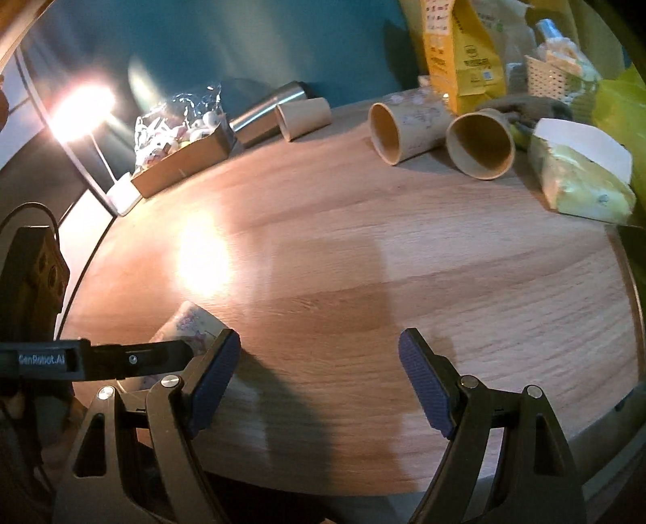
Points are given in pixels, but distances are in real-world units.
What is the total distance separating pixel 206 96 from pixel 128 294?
44.3cm

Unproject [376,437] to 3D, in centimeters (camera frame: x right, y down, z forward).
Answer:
(3.4, 10.5, 12.0)

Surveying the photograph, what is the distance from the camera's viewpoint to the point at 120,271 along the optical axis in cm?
33.3

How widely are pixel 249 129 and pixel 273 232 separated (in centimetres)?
28.0

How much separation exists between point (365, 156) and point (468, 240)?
0.179 m

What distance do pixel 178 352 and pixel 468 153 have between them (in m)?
0.327

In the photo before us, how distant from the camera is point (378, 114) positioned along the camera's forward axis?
0.251 meters

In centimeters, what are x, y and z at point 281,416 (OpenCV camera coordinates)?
(-2.7, 10.4, 14.4)

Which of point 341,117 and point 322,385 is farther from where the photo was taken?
point 341,117

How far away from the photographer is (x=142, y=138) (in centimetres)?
41.0

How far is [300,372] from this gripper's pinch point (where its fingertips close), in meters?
0.053

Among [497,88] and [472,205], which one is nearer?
[472,205]

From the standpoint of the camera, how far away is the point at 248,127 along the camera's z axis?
1.322ft

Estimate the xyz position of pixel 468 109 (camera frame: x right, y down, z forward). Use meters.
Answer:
(0.225, -0.235, 0.275)

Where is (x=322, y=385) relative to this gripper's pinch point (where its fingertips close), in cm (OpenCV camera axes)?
(0.0, 4.5, 2.1)

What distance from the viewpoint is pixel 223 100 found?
1.471ft

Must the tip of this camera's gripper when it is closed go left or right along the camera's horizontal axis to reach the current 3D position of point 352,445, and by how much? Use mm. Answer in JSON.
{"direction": "right", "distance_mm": 18}

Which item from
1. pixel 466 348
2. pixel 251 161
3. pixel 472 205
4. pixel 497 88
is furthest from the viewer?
pixel 251 161

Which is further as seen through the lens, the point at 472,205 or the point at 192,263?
the point at 192,263

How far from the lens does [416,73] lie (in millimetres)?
402

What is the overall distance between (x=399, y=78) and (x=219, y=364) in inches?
23.25

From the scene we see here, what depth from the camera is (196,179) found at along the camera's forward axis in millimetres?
434

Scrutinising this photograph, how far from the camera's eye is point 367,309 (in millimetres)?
175

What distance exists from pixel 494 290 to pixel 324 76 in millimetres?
510

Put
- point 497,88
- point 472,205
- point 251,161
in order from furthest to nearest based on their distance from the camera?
1. point 251,161
2. point 497,88
3. point 472,205

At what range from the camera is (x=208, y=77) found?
0.401 metres

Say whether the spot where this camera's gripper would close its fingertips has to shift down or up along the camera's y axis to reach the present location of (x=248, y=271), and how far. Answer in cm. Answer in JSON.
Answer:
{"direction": "up", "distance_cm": 2.9}
